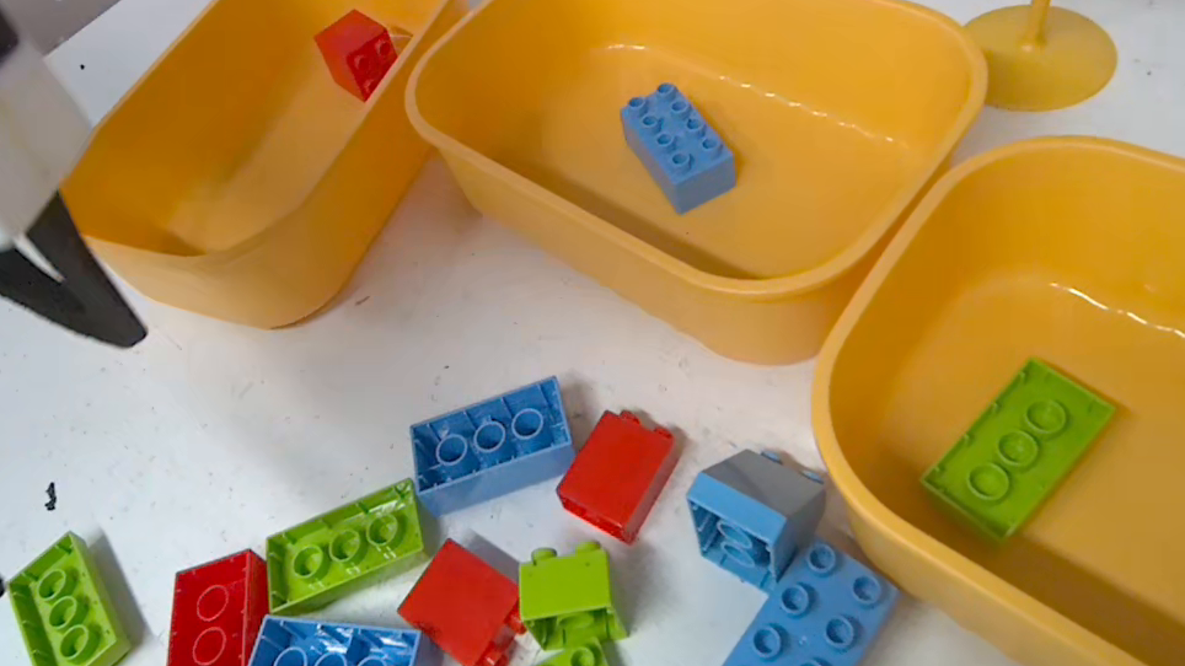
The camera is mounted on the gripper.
[request] Knock the small green brick at 1035,430 into the small red lego at 224,589: which way does the small red lego at 224,589 go on camera, right or left?
[reply] Left
[request] If you kept only the pixel columns with index below width / 2, would the small red lego at 224,589 still be visible?
[reply] Yes
[request] With the camera held level facing south, which way from centre lies the small green brick at 1035,430, east or west?
[reply] West
[request] A scan reads the image's pixels row by row starting from the bottom. Which does it reach first, the small green brick at 1035,430 or the small red lego at 224,589?
[reply] The small red lego
